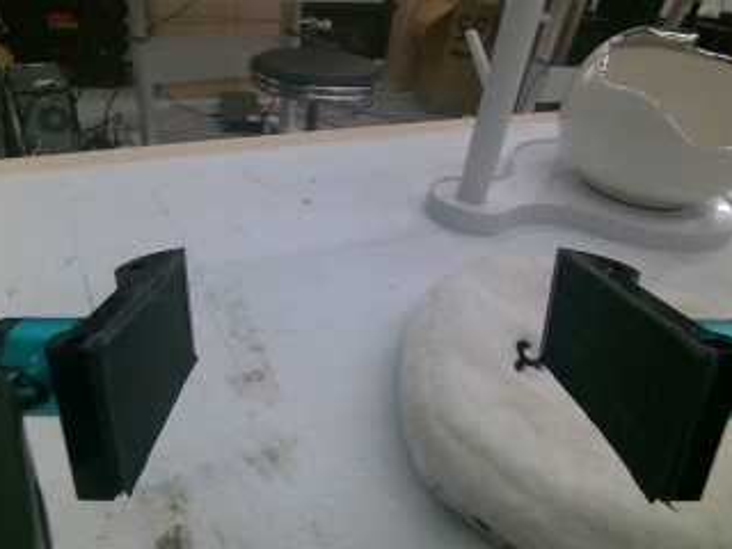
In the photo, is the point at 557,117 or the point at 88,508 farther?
the point at 557,117

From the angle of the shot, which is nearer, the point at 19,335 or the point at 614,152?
the point at 19,335

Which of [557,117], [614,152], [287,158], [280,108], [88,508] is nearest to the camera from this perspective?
[88,508]

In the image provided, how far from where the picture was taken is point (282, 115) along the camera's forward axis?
2.045 m

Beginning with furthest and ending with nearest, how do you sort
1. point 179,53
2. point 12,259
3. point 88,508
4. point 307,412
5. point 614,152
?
point 179,53, point 614,152, point 12,259, point 307,412, point 88,508

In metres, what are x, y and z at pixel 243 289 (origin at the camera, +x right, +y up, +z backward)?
(-0.063, -0.008, -0.249)

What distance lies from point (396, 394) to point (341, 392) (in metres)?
0.023

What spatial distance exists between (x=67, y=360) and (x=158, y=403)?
23mm

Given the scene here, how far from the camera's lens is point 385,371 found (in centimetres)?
21.8

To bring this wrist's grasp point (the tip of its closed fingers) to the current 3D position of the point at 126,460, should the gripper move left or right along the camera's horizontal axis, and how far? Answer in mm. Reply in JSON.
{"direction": "left", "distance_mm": 36}

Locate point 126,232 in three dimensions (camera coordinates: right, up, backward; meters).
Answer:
(-0.138, 0.024, -0.276)

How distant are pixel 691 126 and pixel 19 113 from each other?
5.172 ft

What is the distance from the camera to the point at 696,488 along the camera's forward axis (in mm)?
76

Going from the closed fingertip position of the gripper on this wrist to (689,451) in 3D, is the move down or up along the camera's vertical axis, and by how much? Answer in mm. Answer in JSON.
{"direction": "down", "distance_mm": 18}

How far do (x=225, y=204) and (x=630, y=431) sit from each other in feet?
0.914

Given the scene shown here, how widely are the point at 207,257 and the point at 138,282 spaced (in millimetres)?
190

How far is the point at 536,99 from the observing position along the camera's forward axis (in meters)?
2.270

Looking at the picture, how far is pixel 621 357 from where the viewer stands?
8.7cm

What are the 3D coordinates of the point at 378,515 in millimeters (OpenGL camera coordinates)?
(4, -80, -164)

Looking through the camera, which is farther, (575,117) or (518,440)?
(575,117)

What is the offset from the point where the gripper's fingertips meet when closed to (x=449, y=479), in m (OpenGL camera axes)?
(0.026, -0.057, -0.046)

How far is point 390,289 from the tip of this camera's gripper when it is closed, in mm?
154

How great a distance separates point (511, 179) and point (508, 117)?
7.6 centimetres

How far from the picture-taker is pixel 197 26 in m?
1.845

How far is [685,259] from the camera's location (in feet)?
1.125

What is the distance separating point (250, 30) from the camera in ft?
6.170

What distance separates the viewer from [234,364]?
0.681ft
